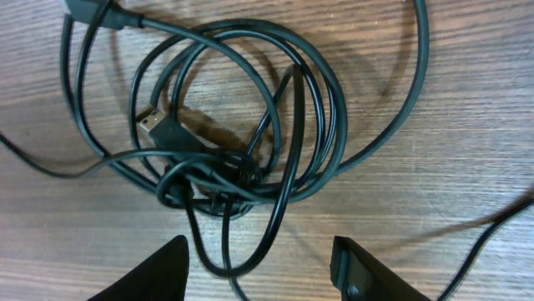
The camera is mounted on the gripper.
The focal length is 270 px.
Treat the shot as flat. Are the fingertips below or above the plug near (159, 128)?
Below

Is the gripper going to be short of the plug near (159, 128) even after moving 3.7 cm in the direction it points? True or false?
True

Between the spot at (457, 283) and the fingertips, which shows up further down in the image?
The spot at (457, 283)

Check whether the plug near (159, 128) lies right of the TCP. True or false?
False

